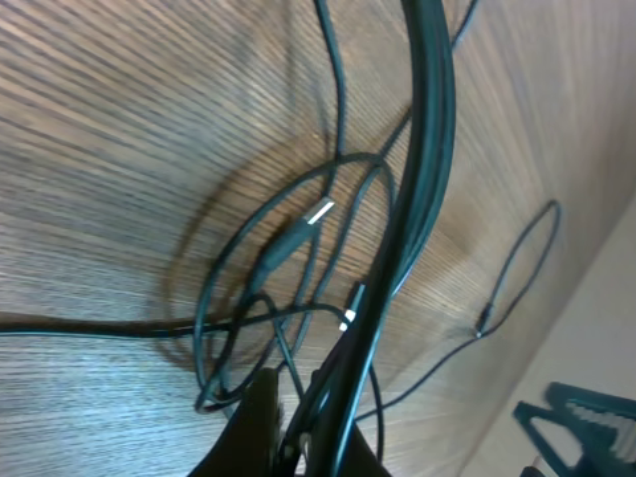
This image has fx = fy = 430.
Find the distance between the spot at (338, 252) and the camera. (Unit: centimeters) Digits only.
22.3

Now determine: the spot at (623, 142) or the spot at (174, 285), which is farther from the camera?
spot at (623, 142)

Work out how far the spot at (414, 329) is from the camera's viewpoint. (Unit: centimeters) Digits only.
34.3

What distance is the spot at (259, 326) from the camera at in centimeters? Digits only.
20.2

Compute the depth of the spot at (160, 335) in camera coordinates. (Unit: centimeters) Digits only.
16.2

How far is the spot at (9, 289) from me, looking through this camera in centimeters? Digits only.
11.5

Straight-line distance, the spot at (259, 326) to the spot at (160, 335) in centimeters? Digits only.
5.2

